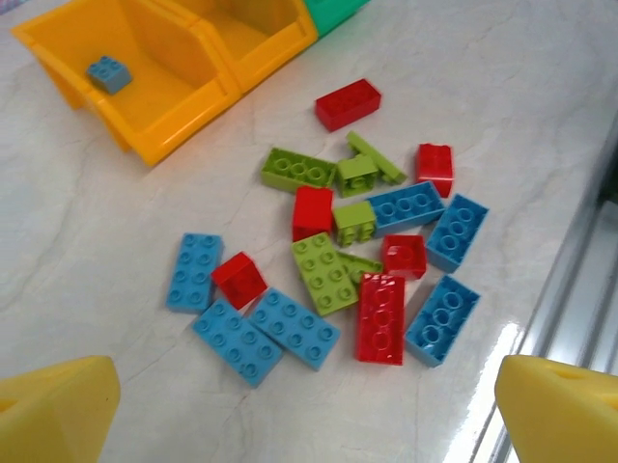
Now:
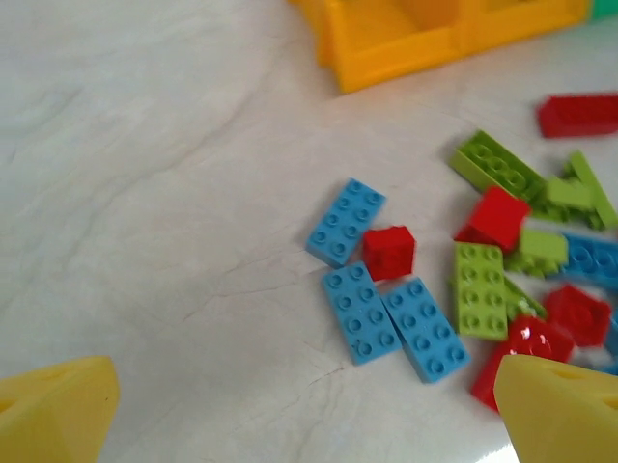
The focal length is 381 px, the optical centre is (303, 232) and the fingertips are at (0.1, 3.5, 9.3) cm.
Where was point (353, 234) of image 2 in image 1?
[203, 279]
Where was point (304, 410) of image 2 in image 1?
[227, 451]
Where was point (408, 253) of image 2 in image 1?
[254, 272]
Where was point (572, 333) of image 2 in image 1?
[404, 271]
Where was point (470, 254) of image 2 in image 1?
[304, 249]
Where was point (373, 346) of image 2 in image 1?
[257, 363]
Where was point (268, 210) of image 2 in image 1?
[125, 294]
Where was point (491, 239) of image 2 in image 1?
[316, 229]
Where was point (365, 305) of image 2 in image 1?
[237, 332]
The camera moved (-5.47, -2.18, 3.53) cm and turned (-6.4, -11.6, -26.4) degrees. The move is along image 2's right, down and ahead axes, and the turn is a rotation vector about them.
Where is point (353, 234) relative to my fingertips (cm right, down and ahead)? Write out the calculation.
In image 1: (203, 279)
Lens distortion: small
Without the rotation = (203, 279) rotated by (6.4, 11.6, 26.4) degrees = (279, 206)
Shift in x = 279 - 353 = -74 px
Pixels from centre = 279 - 303 = -24 px
Depth = (focal length * move right - pixels from centre * move ahead) / shift = (381 * (-5.47) - (-24) * 3.53) / (-74) = (-2084.07 - (-84.72)) / (-74) = -1999.35 / (-74) = 27.0 cm
Right of the camera = (x - centre x) * depth / focal length = (353 - 303) * 27.0 / 381 = 3.5 cm
Down from the camera = (y - centre y) * depth / focal length = (234 - 232) * 27.0 / 381 = 0.1 cm
From the fingertips = (right, down, depth) - fingertips = (3.5, 0.1, 27.0) - (0.1, 3.5, 9.3) = (3.4, -3.4, 17.7) cm
Between the fingers? no
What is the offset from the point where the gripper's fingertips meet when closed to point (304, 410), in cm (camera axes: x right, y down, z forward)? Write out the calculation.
In image 1: (227, 451)
Lens distortion: small
Without the rotation = (227, 451) rotated by (6.4, 11.6, 26.4) degrees = (232, 357)
Shift in x = 232 - 304 = -72 px
Pixels from centre = 232 - 303 = -71 px
Depth = (focal length * move right - pixels from centre * move ahead) / shift = (381 * (-5.47) - (-71) * 3.53) / (-72) = (-2084.07 - (-250.63)) / (-72) = -1833.44 / (-72) = 25.5 cm
Right of the camera = (x - centre x) * depth / focal length = (304 - 303) * 25.5 / 381 = 0.1 cm
Down from the camera = (y - centre y) * depth / focal length = (410 - 232) * 25.5 / 381 = 11.9 cm
From the fingertips = (right, down, depth) - fingertips = (0.1, 11.9, 25.5) - (0.1, 3.5, 9.3) = (0.0, 8.4, 16.2) cm
Between the fingers? no
